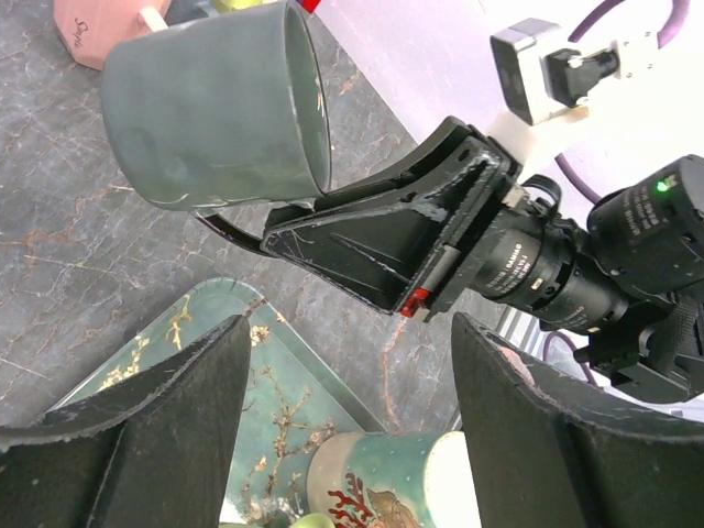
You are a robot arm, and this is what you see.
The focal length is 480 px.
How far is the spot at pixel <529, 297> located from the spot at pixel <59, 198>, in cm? 35.8 cm.
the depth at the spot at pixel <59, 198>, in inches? 14.9 in.
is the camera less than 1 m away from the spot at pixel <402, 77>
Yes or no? Yes.
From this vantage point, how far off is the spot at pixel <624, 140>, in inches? 22.9 in.
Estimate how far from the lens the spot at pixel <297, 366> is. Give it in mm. 447 mm.
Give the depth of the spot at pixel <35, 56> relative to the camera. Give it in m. 0.405 m.
